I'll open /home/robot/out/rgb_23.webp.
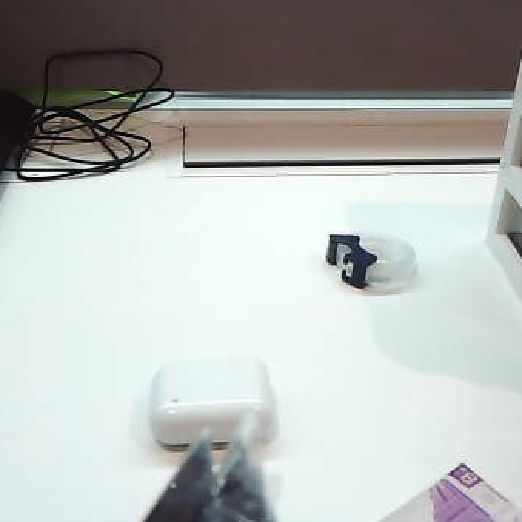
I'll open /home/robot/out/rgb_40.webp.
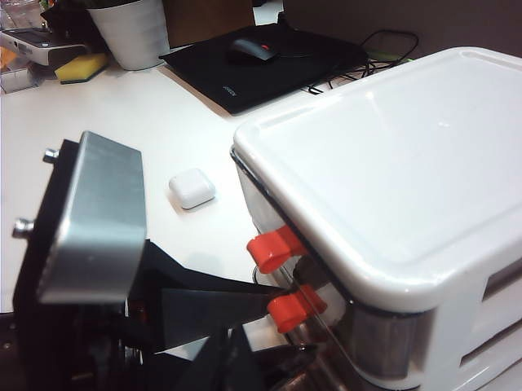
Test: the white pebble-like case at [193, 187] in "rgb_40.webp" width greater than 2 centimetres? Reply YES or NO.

YES

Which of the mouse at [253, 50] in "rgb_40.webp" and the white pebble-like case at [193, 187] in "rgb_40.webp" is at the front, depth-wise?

the white pebble-like case

